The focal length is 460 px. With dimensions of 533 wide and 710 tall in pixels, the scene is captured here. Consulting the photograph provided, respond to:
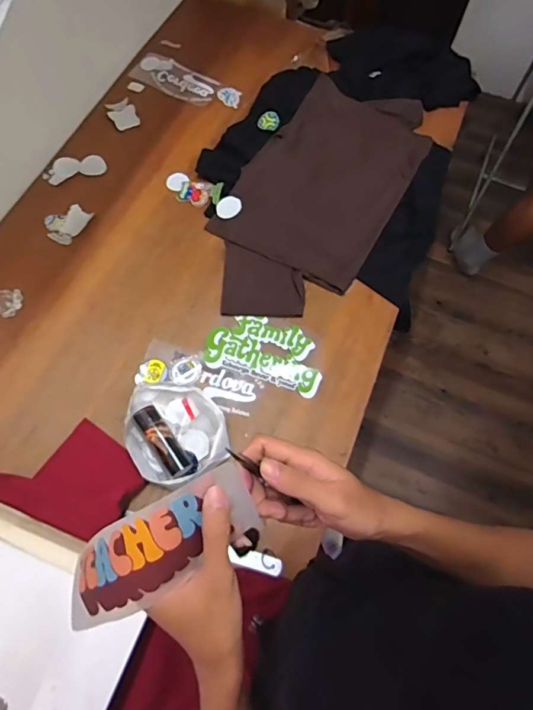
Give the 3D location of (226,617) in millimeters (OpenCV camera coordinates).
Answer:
(-28, 181, 315)

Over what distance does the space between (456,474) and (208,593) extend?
5.011 feet

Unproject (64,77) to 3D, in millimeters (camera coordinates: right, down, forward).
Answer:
(-483, -664, 1089)

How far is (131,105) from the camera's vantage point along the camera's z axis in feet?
3.92

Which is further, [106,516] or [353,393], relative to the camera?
[353,393]

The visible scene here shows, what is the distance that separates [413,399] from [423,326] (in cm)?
30.9

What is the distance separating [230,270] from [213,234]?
11.0cm

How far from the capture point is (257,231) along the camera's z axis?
3.377ft

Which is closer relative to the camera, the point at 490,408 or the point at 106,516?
the point at 106,516

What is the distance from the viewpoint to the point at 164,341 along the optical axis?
92.7cm

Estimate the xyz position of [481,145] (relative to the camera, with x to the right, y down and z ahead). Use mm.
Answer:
(970, -946, 2055)

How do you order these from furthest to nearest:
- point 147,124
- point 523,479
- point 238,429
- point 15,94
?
point 523,479
point 147,124
point 15,94
point 238,429

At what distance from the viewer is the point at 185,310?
0.96 meters

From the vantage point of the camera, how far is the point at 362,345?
952 millimetres

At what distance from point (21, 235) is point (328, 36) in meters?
1.01

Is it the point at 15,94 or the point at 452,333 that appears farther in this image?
the point at 452,333

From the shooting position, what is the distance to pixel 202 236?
1.04 meters

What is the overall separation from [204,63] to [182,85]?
0.11 meters

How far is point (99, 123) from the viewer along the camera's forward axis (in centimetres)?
116.8

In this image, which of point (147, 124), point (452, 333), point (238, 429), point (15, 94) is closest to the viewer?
point (238, 429)

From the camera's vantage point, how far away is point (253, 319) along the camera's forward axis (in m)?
0.95

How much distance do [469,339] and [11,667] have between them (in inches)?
69.38

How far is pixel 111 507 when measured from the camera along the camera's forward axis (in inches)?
29.29
